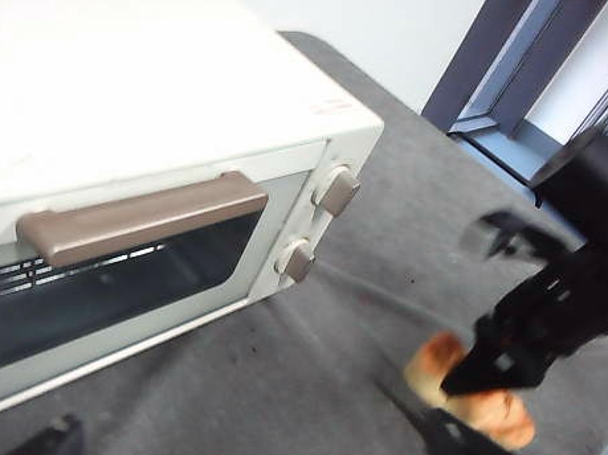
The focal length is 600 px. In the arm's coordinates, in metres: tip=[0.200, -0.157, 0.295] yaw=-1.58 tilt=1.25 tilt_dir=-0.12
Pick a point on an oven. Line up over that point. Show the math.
Oven: at (73, 164)
Spot straight below the gripper: below the image
Error right in the image ≈ -0.070 m
Error up in the image ≈ 0.169 m
Image right, in the arm's axes = (cos(yaw), sin(yaw)) = (cos(-1.58), sin(-1.58)) = (-0.009, -1.000)
Image up, in the arm's axes = (-sin(yaw), cos(yaw)) = (1.000, -0.009)
Move = error right × image right + error up × image up = -0.070 × (-0.009, -1.000) + 0.169 × (1.000, -0.009) = (0.170, 0.068) m
Goal = tip + move = (0.200, -0.157) + (0.170, 0.068) = (0.370, -0.089) m
Distance to move = √(0.170² + 0.068²) = 0.183 m
Already lined up (within 0.02 m)? 0.183 ≥ 0.02, so no
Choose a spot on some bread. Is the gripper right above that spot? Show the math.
Bread: at (494, 415)
Spot straight below the gripper: below the image
Error right in the image ≈ 0.263 m
Error up in the image ≈ 0.220 m
Image right, in the arm's axes = (cos(yaw), sin(yaw)) = (cos(-1.58), sin(-1.58)) = (-0.009, -1.000)
Image up, in the arm's axes = (-sin(yaw), cos(yaw)) = (1.000, -0.009)
Move = error right × image right + error up × image up = 0.263 × (-0.009, -1.000) + 0.220 × (1.000, -0.009) = (0.218, -0.265) m
Goal = tip + move = (0.200, -0.157) + (0.218, -0.265) = (0.418, -0.422) m
Distance to move = √(0.218² + (-0.265)²) = 0.343 m
Lined up (within 0.02 m)? 0.343 ≥ 0.02, so no
